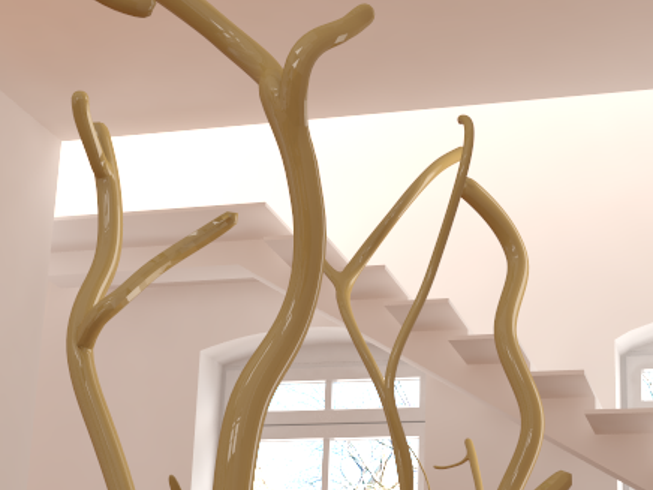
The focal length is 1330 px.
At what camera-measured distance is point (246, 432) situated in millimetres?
563

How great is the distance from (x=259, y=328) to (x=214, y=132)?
4.14ft

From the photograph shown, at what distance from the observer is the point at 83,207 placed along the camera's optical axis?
7984 millimetres

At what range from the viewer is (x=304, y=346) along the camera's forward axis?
7652mm

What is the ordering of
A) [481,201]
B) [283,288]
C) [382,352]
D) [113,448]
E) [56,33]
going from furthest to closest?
1. [382,352]
2. [283,288]
3. [56,33]
4. [481,201]
5. [113,448]

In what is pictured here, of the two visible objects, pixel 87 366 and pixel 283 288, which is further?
pixel 283 288

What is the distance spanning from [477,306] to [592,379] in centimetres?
74

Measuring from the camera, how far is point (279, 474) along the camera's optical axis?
929cm

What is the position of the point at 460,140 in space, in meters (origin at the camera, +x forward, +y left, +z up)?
(7.41, -0.75, 0.58)

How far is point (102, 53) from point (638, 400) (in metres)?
3.31

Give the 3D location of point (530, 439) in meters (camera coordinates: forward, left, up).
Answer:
(0.63, -0.10, -0.09)

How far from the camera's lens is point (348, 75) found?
5.87 meters

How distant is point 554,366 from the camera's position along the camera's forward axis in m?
6.82

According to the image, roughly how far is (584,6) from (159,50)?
179 cm

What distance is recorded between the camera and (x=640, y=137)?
7.10 meters

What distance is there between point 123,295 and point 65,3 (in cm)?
493

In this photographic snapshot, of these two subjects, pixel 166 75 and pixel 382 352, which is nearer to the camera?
pixel 166 75

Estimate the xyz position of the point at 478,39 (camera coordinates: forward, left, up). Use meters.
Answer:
(5.51, -0.63, 0.84)

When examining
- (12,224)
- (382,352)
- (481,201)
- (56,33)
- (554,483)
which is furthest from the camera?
(382,352)

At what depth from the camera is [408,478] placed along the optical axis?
0.54 meters

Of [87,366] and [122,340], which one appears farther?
[122,340]

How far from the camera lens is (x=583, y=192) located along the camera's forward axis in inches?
279

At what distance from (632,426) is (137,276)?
5.39 meters
